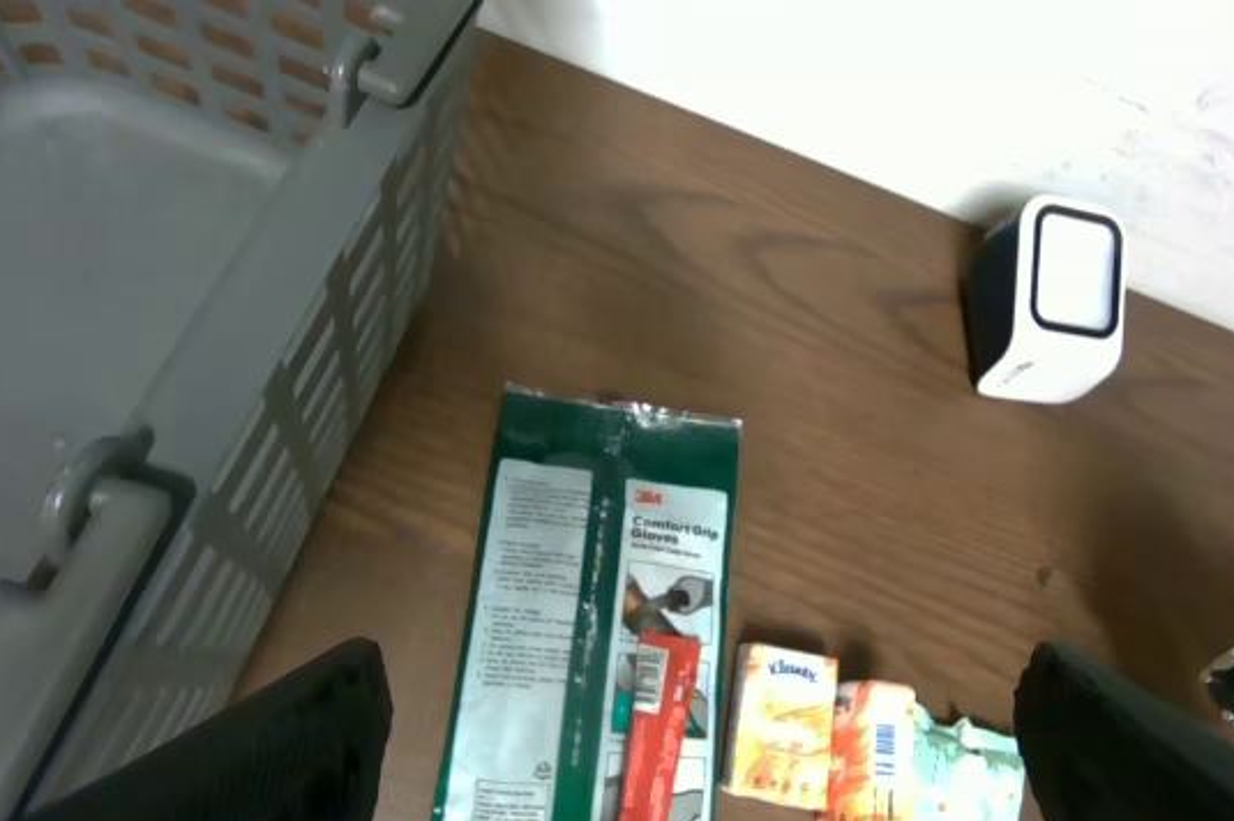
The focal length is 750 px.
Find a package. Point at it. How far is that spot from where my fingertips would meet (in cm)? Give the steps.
Where the fingertips would meet: pixel (690, 681), depth: about 9.5 cm
Package: pixel (612, 476), depth: about 42.4 cm
Ahead = object depth - fingertip depth = 42.4 - 9.5 = 32.9 cm
Right of the fingertips: about -4.7 cm
Down from the fingertips: about 0.0 cm
Distance = sqrt(ahead^2 + right^2 + down^2) = sqrt(32.9^2 + (-4.7)^2 + 0.0^2) = 33.2 cm
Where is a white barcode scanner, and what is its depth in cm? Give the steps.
Location: (1048, 268)
Edge pixels: (1044, 197), (1044, 402)
Apparent span = 402 - 197 = 205 px
True span: about 14.1 cm
Depth = focal length * true span / apparent span = 750 * 14.1 / 205 = 51.6 cm
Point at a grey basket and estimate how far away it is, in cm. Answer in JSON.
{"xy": [201, 139], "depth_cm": 40.9}
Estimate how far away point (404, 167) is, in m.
0.238
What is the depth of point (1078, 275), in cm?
49.8
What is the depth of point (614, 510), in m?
0.415
